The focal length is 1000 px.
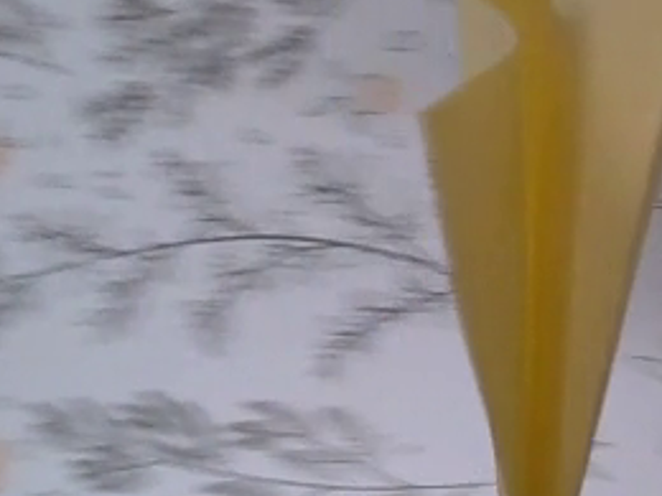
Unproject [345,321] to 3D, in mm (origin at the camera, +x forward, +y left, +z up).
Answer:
(226, -4, -16)

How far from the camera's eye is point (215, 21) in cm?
23.2

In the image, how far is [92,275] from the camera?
0.809 ft

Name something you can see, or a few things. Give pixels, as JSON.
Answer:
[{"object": "folded layers", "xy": [586, 6]}]

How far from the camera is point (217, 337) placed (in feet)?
0.776

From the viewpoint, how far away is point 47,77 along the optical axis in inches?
9.76

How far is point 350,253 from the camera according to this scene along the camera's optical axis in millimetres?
224

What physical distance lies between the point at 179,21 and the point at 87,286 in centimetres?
6.6

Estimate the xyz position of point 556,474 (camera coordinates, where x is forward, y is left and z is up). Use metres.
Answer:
(0.076, -0.018, -0.018)

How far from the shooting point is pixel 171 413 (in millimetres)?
242

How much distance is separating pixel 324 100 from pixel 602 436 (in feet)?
0.313

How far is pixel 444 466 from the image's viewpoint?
0.220m

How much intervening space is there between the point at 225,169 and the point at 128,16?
42 mm

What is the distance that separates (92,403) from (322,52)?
9.9 centimetres

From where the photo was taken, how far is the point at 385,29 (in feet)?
0.717
